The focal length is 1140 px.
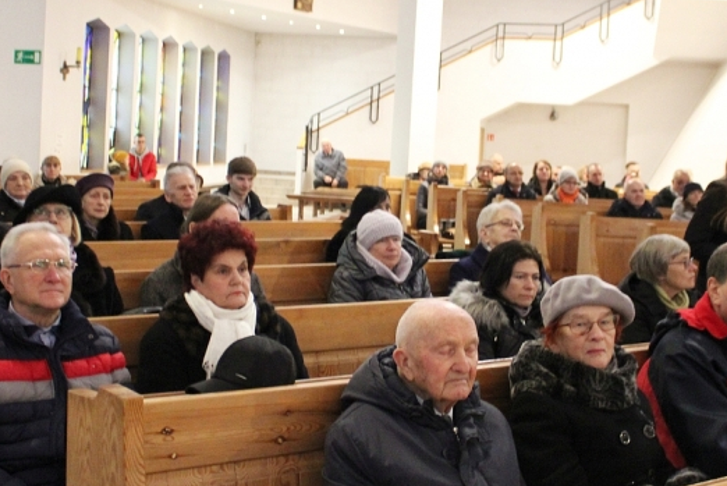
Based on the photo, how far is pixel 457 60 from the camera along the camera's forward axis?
18711 millimetres

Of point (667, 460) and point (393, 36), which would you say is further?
point (393, 36)

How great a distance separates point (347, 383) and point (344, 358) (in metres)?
1.41

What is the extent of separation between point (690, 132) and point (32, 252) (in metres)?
16.1

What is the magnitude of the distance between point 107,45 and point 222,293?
1522cm

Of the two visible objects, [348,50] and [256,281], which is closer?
[256,281]

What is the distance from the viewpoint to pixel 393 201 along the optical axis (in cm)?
1203

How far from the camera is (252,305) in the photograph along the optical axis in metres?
3.09

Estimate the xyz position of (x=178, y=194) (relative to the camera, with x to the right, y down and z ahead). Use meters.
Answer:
(-0.96, -0.26, 5.92)

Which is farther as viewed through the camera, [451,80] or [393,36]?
[393,36]

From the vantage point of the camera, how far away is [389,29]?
2278cm

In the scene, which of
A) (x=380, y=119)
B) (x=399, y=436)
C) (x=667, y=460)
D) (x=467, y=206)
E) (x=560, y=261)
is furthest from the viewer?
(x=380, y=119)

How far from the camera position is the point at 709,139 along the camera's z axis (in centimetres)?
1728

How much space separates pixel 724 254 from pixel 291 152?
2056 cm

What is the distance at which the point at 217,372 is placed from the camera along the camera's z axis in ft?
7.57

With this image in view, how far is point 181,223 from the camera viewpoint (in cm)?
587

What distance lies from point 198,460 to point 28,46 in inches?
549

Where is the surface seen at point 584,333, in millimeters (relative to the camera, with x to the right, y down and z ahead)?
(513, 210, 2651)

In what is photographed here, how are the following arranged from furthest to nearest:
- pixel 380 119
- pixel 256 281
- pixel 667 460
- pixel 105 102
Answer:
pixel 380 119
pixel 105 102
pixel 256 281
pixel 667 460

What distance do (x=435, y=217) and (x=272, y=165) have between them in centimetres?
1237

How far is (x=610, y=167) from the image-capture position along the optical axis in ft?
69.0

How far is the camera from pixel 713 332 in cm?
276

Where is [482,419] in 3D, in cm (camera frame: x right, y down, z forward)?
(24, 36, 231)
